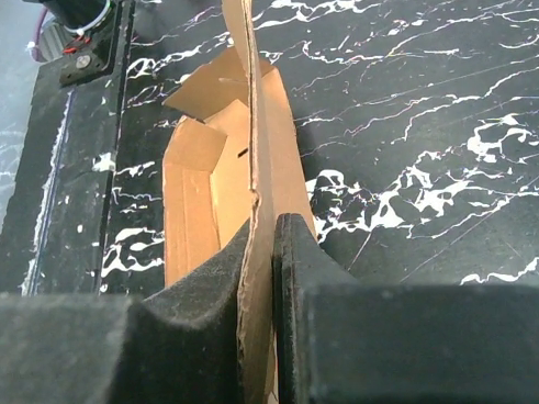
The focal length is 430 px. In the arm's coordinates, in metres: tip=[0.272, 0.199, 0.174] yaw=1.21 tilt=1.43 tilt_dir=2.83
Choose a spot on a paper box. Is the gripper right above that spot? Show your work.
Paper box: at (232, 165)
Spot straight below the gripper: (355, 321)
Gap right in the image ≈ -0.086 m
Gap up in the image ≈ 0.125 m
Image right, in the arm's axes = (cos(yaw), sin(yaw)) = (cos(1.21), sin(1.21)) = (0.353, 0.936)
Image up, in the arm's axes = (-sin(yaw), cos(yaw)) = (-0.936, 0.353)
Move = gap right × image right + gap up × image up = -0.086 × (0.353, 0.936) + 0.125 × (-0.936, 0.353) = (-0.147, -0.036) m
Goal = tip + move = (0.272, 0.199) + (-0.147, -0.036) = (0.125, 0.163) m
Distance to move = √((-0.147)² + (-0.036)²) = 0.151 m
Lined up (within 0.02 m)? 0.151 ≥ 0.02, so no
